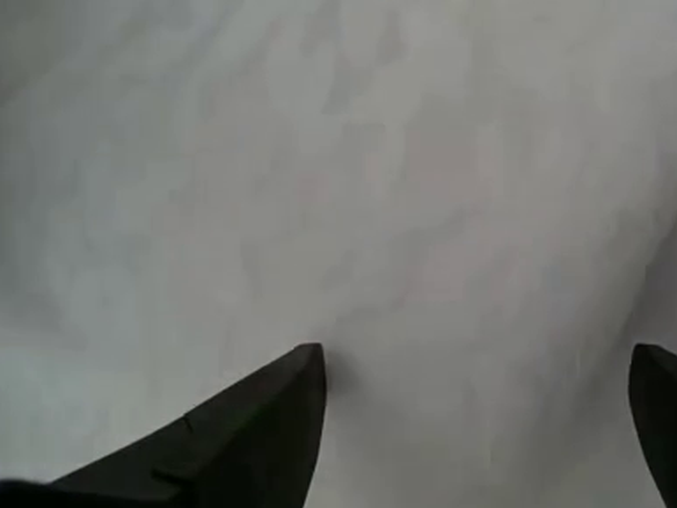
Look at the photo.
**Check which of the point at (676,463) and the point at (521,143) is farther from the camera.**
point at (521,143)

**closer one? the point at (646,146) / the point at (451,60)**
point at (646,146)

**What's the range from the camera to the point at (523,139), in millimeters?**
132

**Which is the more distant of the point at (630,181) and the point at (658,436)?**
point at (630,181)

